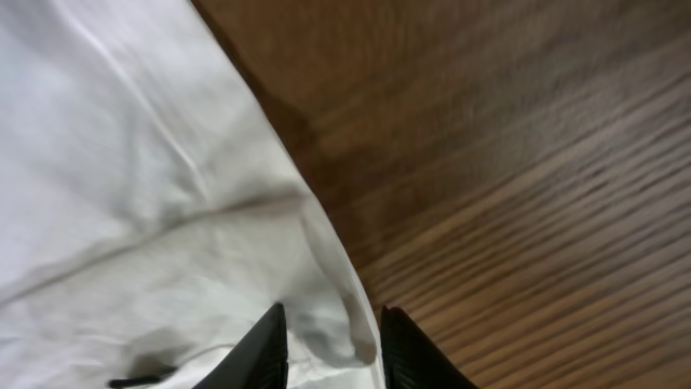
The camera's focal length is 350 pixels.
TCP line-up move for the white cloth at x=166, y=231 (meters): 0.05 to the left; 0.02 up
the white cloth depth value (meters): 0.11
